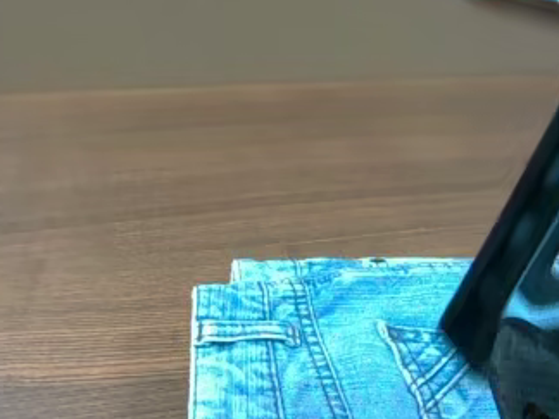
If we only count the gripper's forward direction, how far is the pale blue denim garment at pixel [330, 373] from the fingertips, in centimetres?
11.3
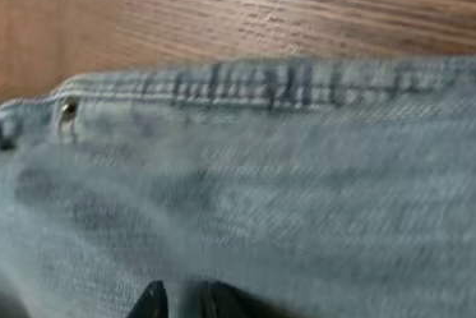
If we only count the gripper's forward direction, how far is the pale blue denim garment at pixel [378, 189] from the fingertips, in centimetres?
2.1
